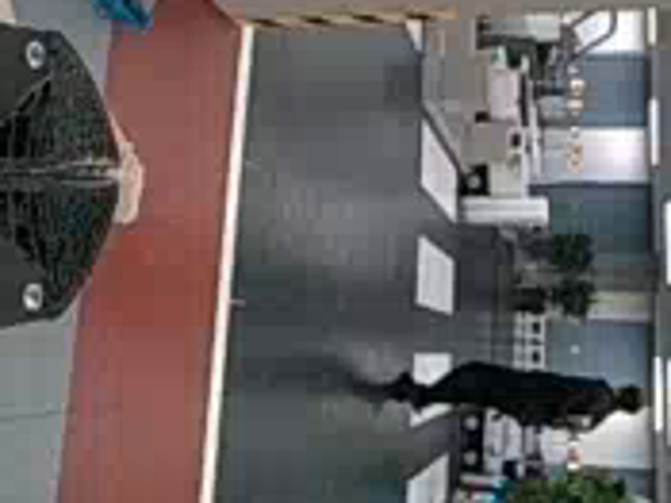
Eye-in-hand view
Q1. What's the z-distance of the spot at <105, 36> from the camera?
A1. 221cm

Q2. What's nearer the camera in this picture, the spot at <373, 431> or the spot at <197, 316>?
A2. the spot at <197, 316>

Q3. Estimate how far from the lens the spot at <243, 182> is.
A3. 320cm

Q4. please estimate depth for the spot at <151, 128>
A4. 249cm

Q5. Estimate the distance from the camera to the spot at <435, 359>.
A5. 744cm

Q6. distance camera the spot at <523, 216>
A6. 904cm

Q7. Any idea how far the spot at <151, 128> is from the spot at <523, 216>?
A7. 705cm

